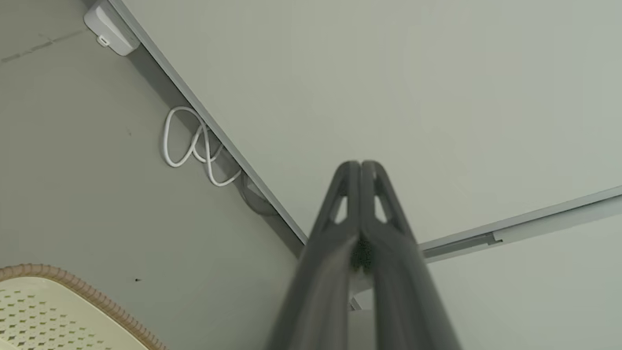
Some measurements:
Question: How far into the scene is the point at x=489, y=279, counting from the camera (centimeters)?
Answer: Looks like 93.9 centimeters.

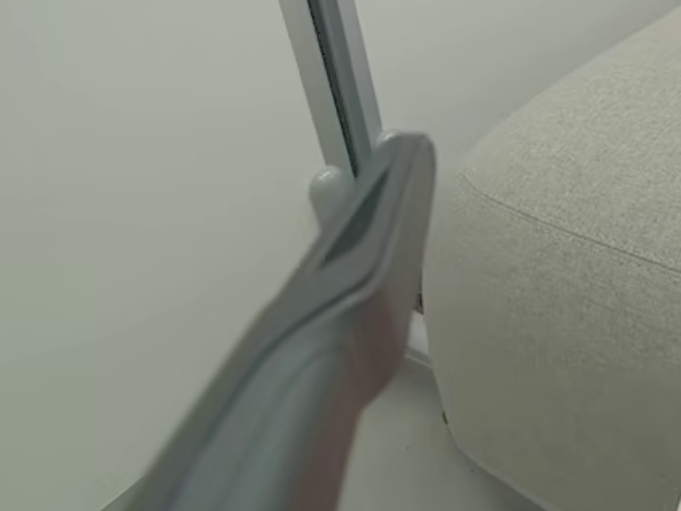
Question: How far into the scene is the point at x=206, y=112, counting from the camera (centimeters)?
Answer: Looks like 69.0 centimeters.

